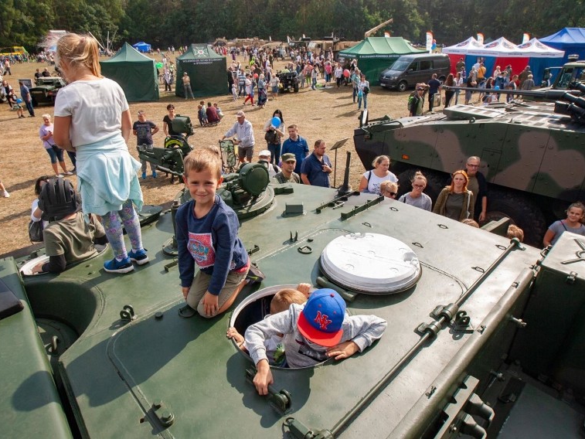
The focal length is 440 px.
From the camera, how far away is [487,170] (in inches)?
292

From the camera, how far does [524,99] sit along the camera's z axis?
1212cm

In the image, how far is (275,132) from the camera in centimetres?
999

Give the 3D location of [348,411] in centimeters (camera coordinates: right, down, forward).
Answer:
(26, 91, 207)

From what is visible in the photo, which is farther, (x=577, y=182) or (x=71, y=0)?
(x=71, y=0)

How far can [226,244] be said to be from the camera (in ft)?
8.07

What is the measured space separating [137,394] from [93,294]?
106 cm

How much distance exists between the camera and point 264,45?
5376 cm

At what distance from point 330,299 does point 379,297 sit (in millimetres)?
828

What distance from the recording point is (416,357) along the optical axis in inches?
95.5

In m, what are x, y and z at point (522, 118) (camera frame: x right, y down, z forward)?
(3.90, -1.71, 7.45)

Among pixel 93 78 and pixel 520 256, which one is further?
pixel 520 256

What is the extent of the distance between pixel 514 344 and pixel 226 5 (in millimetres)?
76269

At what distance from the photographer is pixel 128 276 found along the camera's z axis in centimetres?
317

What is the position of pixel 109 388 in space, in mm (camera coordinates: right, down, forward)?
(-935, 862, 2207)

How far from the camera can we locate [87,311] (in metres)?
3.02

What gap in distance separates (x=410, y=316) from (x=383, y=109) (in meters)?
18.4

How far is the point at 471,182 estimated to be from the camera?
6.78m

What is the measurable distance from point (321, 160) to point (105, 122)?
14.8 ft

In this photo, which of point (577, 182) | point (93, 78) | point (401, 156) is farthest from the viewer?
point (401, 156)

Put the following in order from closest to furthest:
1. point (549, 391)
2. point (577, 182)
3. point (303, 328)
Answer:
point (303, 328) → point (549, 391) → point (577, 182)

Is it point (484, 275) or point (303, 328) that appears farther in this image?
point (484, 275)

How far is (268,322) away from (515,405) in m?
2.07
